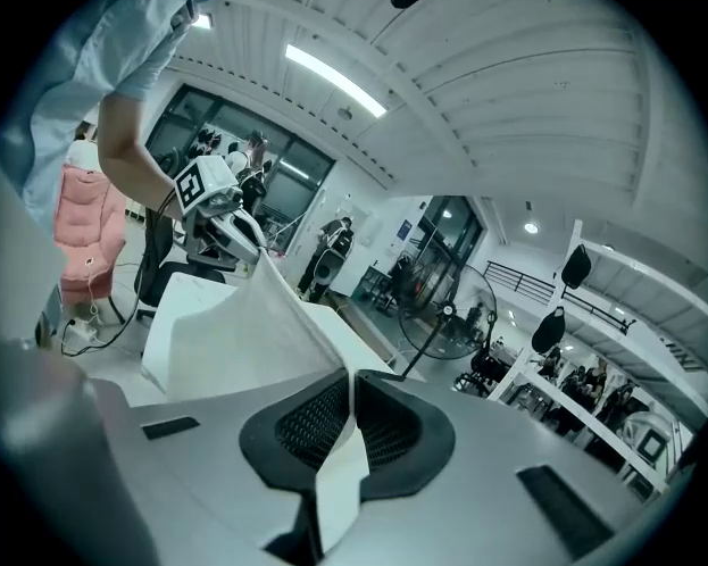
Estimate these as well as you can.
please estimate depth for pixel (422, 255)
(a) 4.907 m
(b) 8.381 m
a
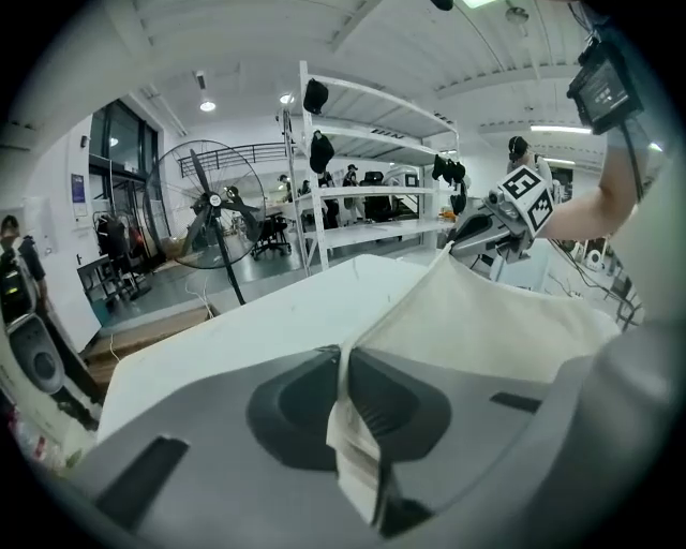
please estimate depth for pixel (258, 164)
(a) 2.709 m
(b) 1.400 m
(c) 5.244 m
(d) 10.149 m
c
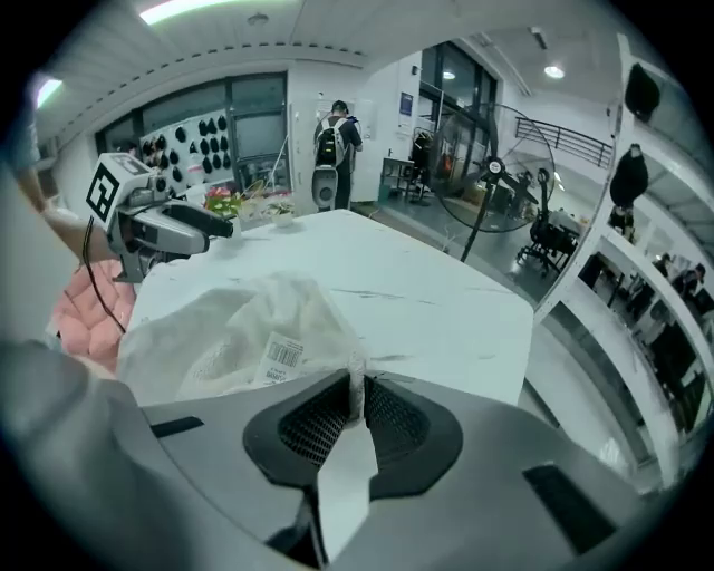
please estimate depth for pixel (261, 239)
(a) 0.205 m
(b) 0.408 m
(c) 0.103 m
b
